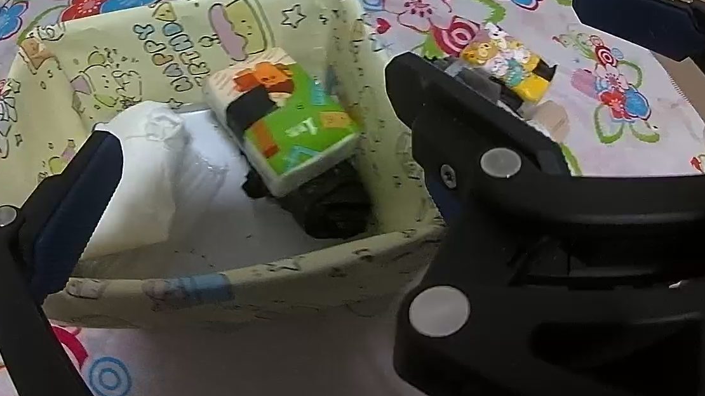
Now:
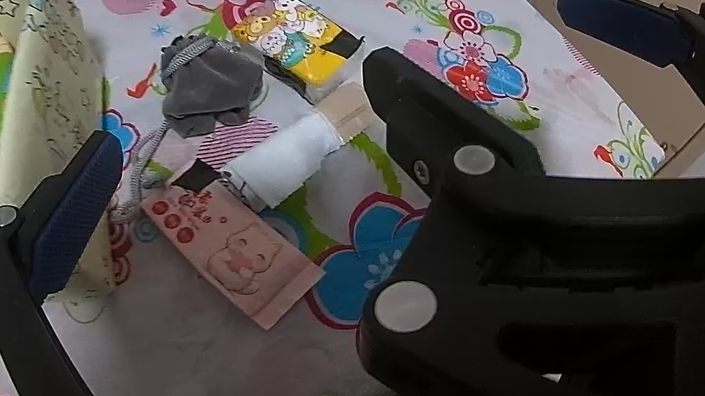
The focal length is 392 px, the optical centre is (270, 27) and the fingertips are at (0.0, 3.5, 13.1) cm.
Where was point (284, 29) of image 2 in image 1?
[503, 55]
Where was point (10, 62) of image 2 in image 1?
[310, 75]
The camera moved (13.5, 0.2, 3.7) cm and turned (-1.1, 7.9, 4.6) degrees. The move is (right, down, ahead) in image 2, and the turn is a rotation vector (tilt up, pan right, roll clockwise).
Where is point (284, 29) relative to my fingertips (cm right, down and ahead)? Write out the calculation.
Match in image 1: (503, 55)
Lens distortion: too large to triangulate
Depth ≈ 25.1 cm
Right of the camera = (x - centre x) * depth / focal length = (284 - 270) * 25.1 / 392 = 0.9 cm
Down from the camera = (y - centre y) * depth / focal length = (29 - 27) * 25.1 / 392 = 0.1 cm
Offset = (right, down, depth) - fingertips = (0.9, 0.1, 25.1) - (0.0, 3.5, 13.1) = (0.9, -3.4, 12.0) cm
Between the fingers? no
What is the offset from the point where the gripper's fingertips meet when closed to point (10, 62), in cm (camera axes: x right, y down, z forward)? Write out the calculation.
Match in image 1: (310, 75)
Lens distortion: too large to triangulate
Depth ≈ 17.9 cm
Right of the camera ≈ -14.2 cm
Down from the camera ≈ 1.9 cm
Offset = (right, down, depth) - fingertips = (-14.2, 1.9, 17.9) - (0.0, 3.5, 13.1) = (-14.2, -1.6, 4.8) cm
Between the fingers? no
